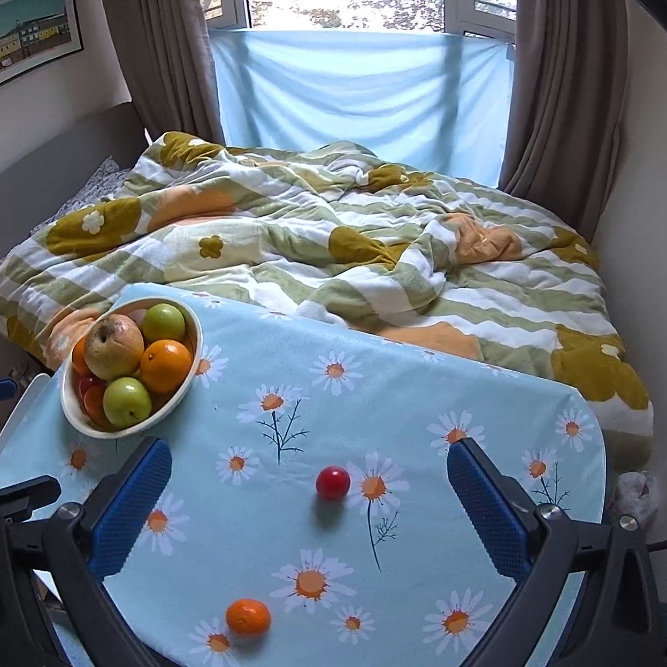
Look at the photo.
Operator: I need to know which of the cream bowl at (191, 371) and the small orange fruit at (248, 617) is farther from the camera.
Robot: The cream bowl is more distant.
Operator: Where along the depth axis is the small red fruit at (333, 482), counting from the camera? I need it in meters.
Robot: Maybe 0.25 m.
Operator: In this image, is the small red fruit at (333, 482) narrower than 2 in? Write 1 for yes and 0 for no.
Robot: 1
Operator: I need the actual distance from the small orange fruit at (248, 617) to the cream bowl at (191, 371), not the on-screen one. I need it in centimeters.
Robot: roughly 24 cm
